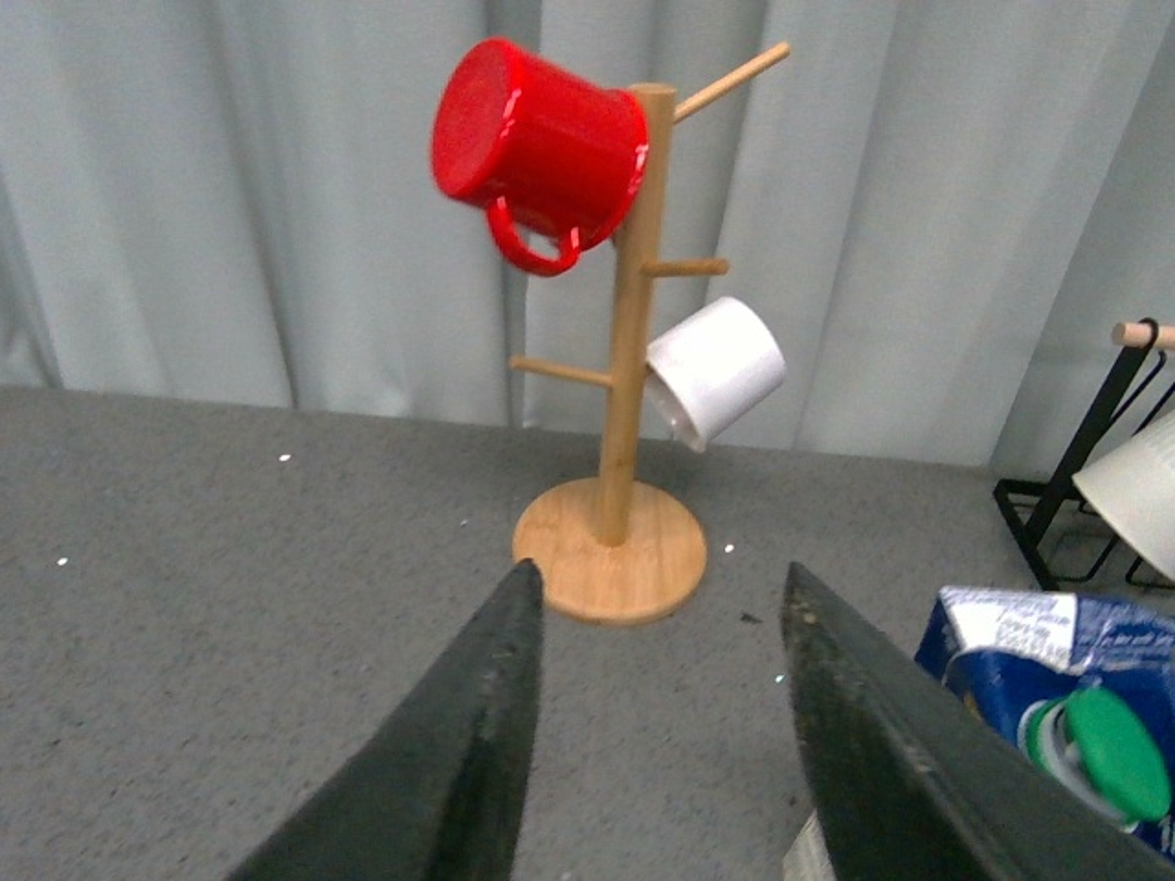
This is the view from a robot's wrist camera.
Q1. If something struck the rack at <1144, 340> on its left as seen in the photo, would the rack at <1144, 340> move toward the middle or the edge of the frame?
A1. the edge

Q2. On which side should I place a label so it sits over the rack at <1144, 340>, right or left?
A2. right

